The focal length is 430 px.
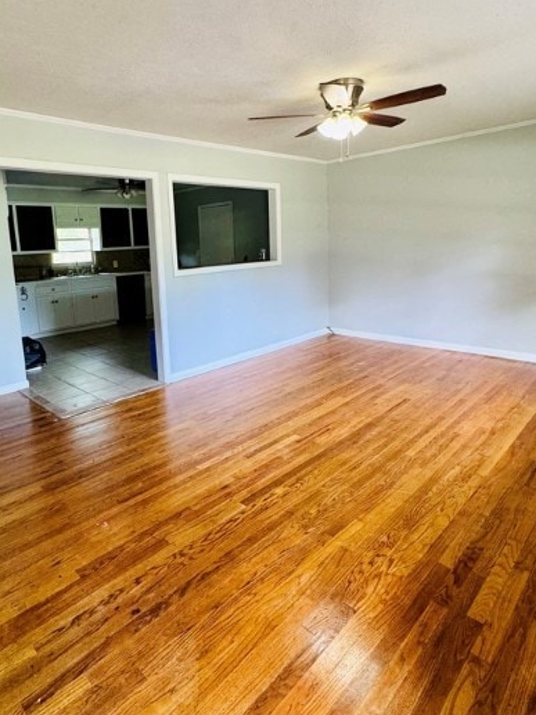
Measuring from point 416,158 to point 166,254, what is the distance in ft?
10.5

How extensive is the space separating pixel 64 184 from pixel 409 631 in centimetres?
654

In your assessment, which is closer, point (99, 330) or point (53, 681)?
point (53, 681)

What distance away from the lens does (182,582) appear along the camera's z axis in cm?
195

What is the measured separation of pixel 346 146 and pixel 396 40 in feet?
8.97

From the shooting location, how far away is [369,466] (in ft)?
9.40

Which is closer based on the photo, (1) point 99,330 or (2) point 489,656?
(2) point 489,656

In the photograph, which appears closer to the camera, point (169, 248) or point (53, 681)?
point (53, 681)

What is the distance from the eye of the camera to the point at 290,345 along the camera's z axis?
5647 mm

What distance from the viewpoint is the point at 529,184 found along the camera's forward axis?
14.6ft

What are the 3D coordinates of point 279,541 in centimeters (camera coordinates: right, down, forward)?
(3, 86, 221)

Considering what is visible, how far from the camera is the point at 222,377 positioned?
448 centimetres

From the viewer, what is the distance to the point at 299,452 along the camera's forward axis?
9.86 ft

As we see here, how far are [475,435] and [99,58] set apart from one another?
3421 mm

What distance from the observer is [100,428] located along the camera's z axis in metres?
3.33

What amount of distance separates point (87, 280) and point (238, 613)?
5.73 metres

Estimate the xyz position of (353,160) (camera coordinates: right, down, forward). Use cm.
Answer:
(110, -260, 543)

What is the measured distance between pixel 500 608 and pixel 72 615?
5.50 ft

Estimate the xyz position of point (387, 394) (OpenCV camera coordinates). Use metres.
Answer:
(1.03, 0.29, 4.03)

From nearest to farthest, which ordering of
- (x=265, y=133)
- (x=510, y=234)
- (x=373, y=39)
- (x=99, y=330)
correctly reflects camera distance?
(x=373, y=39), (x=265, y=133), (x=510, y=234), (x=99, y=330)

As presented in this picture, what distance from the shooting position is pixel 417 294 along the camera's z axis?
17.8 ft

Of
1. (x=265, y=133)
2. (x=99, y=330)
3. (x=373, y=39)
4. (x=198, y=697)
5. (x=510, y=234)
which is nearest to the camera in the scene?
(x=198, y=697)

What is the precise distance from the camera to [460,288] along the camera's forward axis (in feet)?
16.7
